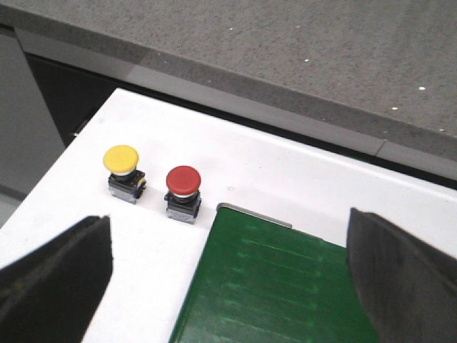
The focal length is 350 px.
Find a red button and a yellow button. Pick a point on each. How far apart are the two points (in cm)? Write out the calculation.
Red button: at (183, 178), depth ≈ 38.7 cm
Yellow button: at (121, 158), depth ≈ 39.5 cm
Difference in the image plane ≈ 7.3 cm
Depth difference = 39.5 − 38.7 = 0.8 cm
Straight-line distance = √(difference in the image plane² + depth difference²) = √(7.3² + 0.8²) = 7.3 cm
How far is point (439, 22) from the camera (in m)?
0.616
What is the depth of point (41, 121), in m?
0.742
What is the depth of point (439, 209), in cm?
48.5
